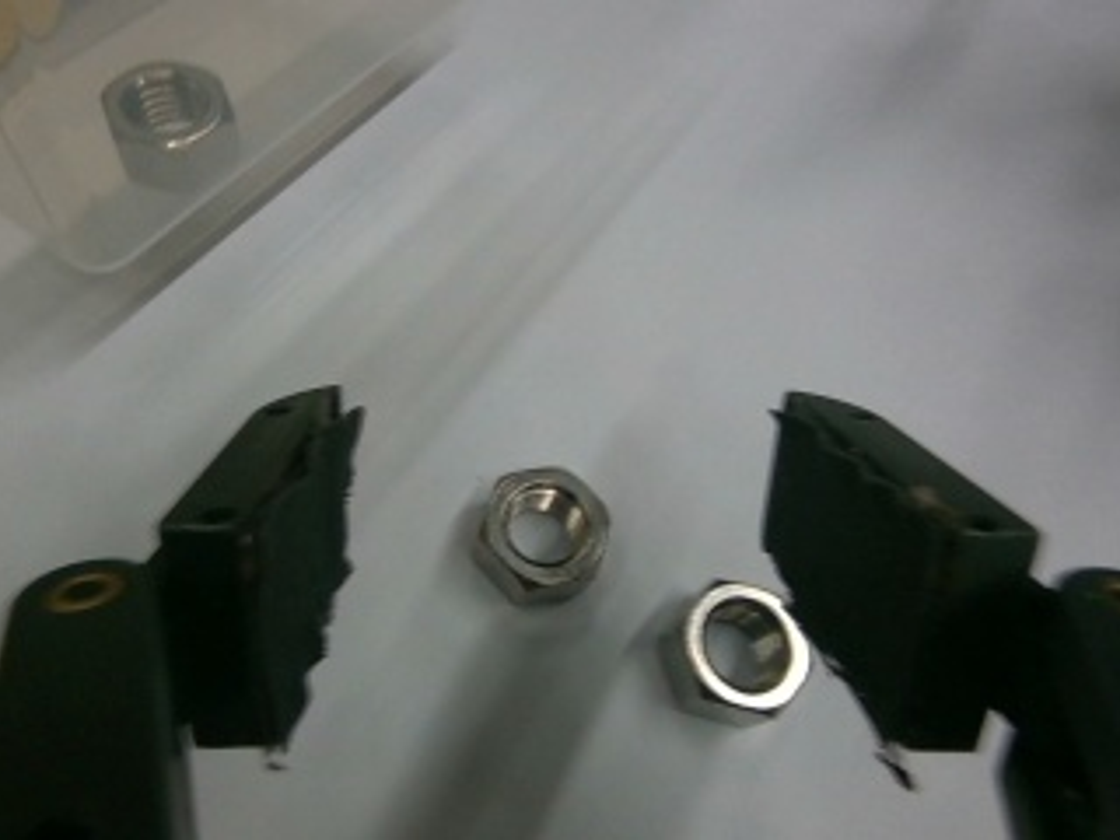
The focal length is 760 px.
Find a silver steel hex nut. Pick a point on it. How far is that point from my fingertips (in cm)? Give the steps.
Where the fingertips would meet: at (554, 470), depth ≈ 11.4 cm
Silver steel hex nut: at (544, 491), depth ≈ 13.3 cm
Ahead = object depth − fingertip depth = 13.3 − 11.4 = 1.9 cm
Right of the fingertips ≈ 0.0 cm
Down from the fingertips ≈ 0.5 cm
Total distance = √(ahead² + right² + down²) = √(1.9² + 0.0² + 0.5²) = 2.0 cm
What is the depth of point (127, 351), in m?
0.148
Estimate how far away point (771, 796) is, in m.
0.124
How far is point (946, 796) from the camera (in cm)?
12.7
